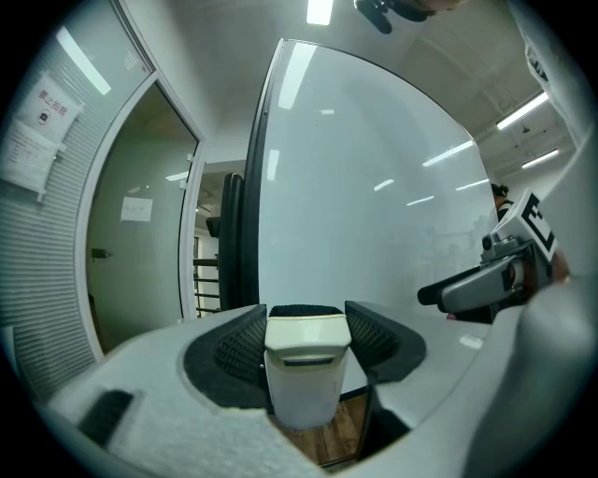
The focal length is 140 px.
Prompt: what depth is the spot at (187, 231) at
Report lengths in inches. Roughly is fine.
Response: 45 in

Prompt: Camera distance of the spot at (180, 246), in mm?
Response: 1096 mm

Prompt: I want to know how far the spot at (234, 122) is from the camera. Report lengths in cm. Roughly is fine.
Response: 141 cm

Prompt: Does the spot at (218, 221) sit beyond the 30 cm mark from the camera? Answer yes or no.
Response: No

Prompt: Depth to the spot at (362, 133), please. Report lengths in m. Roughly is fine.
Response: 0.19 m

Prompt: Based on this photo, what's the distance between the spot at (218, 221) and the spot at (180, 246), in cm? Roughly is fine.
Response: 143 cm

